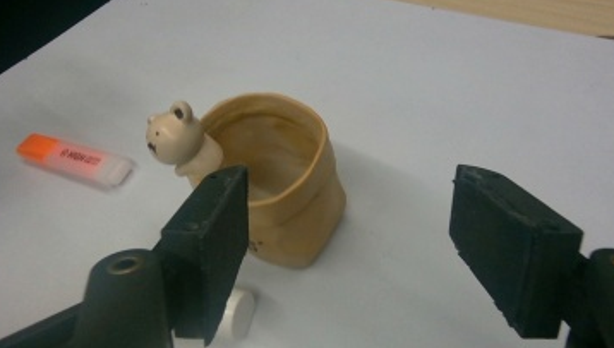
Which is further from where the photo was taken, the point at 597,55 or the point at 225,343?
the point at 597,55

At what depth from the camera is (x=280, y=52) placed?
349 millimetres

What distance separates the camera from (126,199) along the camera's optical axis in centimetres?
28.4

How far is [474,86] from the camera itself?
0.898ft

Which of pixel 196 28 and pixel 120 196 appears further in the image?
pixel 196 28

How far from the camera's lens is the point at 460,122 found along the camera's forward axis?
0.258 meters

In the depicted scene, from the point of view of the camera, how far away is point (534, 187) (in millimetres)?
219

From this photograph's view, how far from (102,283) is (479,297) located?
18.4 cm

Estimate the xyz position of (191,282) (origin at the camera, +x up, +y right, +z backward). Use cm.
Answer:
(-2.0, -2.2, -7.1)

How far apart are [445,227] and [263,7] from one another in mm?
308

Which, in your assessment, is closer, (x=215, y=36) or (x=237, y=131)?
(x=237, y=131)

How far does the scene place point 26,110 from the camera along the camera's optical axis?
0.383 meters

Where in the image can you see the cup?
(285, 177)

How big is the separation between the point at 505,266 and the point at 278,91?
267mm

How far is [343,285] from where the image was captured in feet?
0.691

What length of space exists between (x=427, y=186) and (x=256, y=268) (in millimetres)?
118

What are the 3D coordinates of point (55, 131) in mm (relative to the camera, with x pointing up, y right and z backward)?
(40, -235, -353)

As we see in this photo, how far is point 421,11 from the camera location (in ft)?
1.113
